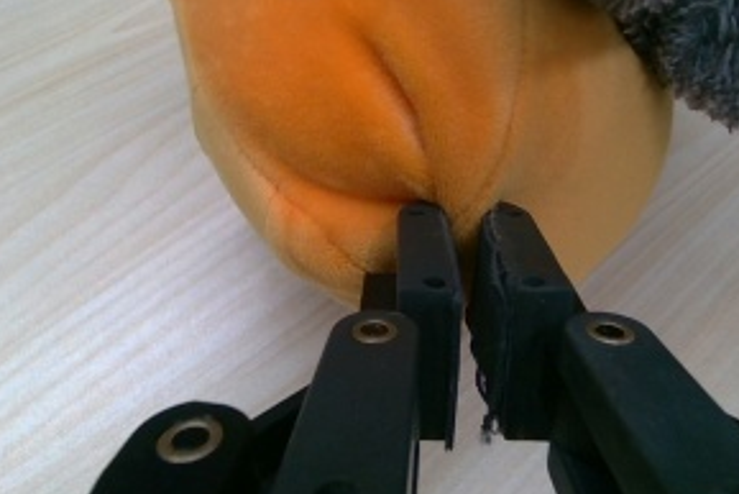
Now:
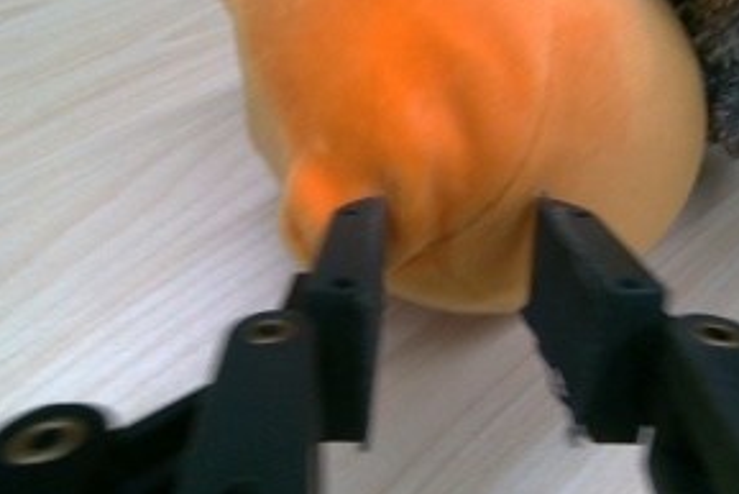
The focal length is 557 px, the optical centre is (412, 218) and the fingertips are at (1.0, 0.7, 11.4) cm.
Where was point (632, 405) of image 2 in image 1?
[543, 403]
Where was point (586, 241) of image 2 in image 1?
[509, 240]
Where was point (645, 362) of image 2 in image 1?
[548, 360]
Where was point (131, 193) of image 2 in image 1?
[80, 190]
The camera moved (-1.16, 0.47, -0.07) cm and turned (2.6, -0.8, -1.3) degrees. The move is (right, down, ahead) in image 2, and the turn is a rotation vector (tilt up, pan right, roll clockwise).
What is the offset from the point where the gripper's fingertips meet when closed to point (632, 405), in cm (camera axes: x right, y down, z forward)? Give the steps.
In image 1: (543, 403)
Lens distortion: small
Without the rotation = (543, 403) rotated by (-2.6, 0.8, 1.3) degrees = (549, 435)
Disparity in x = 549 − 632 = -83 px
Pixels from centre = 549 − 412 = 137 px
Depth = (focal length × move right − pixels from centre × move ahead) ÷ disparity = (557 × (-1.16) − 137 × (-0.07)) ÷ (-83) = (-646.12 − (-9.59)) ÷ (-83) = -636.53 ÷ (-83) = 7.7 cm
Right of the camera = (x − centre x) × depth ÷ focal length = (632 − 412) × 7.7 ÷ 557 = 3.0 cm
Down from the camera = (y − centre y) × depth ÷ focal length = (405 − 218) × 7.7 ÷ 557 = 2.6 cm
From the fingertips = (right, down, depth) − fingertips = (3.0, 2.6, 7.7) − (1.0, 0.7, 11.4) = (2.0, 1.9, -3.7) cm
If I closed now, would that point be between the fingertips? maybe
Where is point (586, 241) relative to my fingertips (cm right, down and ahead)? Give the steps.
In image 1: (509, 240)
Lens distortion: small
Without the rotation = (509, 240) rotated by (-2.6, 0.8, 1.3) degrees = (517, 268)
Disparity in x = 517 − 586 = -69 px
Pixels from centre = 517 − 412 = 105 px
Depth = (focal length × move right − pixels from centre × move ahead) ÷ disparity = (557 × (-1.16) − 105 × (-0.07)) ÷ (-69) = (-646.12 − (-7.35)) ÷ (-69) = -638.77 ÷ (-69) = 9.3 cm
Right of the camera = (x − centre x) × depth ÷ focal length = (586 − 412) × 9.3 ÷ 557 = 2.9 cm
Down from the camera = (y − centre y) × depth ÷ focal length = (241 − 218) × 9.3 ÷ 557 = 0.4 cm
From the fingertips = (right, down, depth) − fingertips = (2.9, 0.4, 9.3) − (1.0, 0.7, 11.4) = (1.9, -0.3, -2.1) cm
If I closed now, would that point be between the fingertips? yes
